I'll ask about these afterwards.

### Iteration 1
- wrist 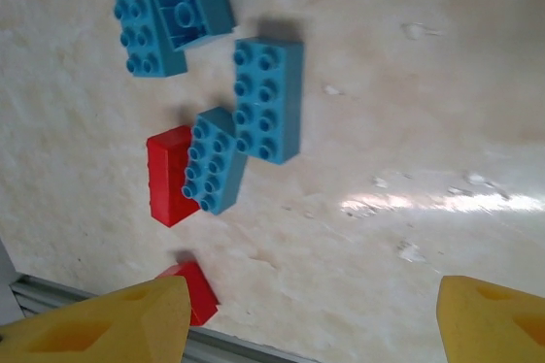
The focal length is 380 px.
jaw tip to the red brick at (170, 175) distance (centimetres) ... 18

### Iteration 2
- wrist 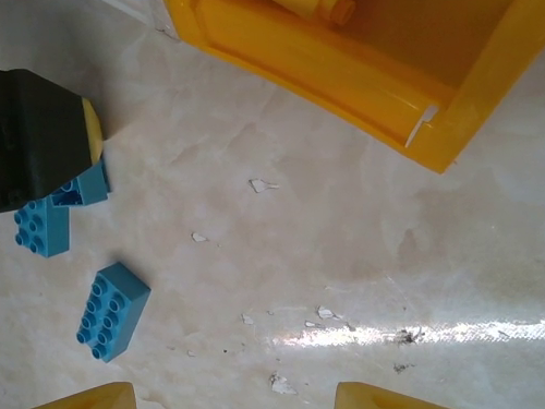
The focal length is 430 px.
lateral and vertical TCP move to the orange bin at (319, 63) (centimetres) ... 3 right; 6 up
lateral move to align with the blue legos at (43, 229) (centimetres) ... 13 left

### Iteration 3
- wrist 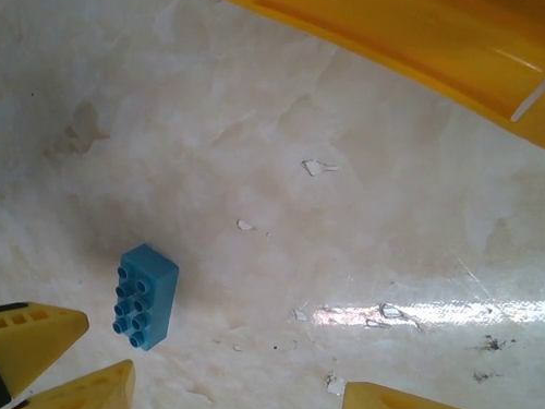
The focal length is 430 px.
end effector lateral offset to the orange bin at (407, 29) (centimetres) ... 5 right
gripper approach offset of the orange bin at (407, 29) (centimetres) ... 6

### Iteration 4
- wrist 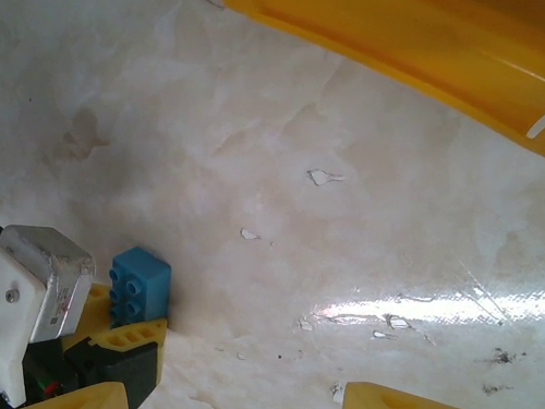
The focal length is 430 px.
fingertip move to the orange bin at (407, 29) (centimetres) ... 5 right; 7 up; 5 forward
